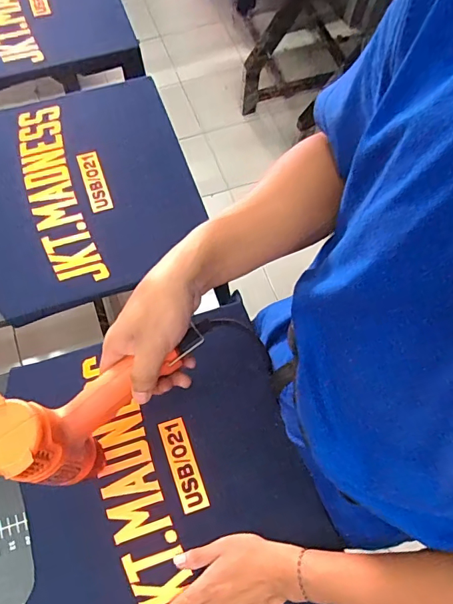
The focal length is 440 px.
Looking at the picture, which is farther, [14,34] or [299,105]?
[299,105]

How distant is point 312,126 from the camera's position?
1.772 meters

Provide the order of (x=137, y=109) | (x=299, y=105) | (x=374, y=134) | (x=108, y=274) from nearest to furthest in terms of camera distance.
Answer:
1. (x=374, y=134)
2. (x=108, y=274)
3. (x=137, y=109)
4. (x=299, y=105)

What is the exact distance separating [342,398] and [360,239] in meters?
0.141

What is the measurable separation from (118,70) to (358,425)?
2.848 ft

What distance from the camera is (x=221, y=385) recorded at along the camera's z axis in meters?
0.595

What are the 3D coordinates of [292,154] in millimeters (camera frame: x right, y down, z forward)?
(63, -140, 453)

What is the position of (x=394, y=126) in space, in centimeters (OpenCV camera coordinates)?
(10.8, -11.2, 30.8)

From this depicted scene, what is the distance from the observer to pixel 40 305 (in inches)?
25.82

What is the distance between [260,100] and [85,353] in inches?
72.60

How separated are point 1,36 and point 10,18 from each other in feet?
0.207

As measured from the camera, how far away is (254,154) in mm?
2123

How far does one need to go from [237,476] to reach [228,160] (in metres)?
1.726

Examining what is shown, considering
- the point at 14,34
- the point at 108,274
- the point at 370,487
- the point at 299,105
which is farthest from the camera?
the point at 299,105

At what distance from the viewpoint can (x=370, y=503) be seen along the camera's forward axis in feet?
1.283

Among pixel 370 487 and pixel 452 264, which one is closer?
pixel 452 264

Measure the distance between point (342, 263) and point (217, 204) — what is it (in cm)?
155.2

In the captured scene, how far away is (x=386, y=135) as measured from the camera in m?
0.318

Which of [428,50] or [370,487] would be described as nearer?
[428,50]

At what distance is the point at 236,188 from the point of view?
1.975 metres

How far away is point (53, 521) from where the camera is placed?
1.687 feet

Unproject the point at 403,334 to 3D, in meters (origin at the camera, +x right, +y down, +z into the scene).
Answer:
(0.121, 0.024, 0.311)

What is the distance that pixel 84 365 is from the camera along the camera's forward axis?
0.610 m
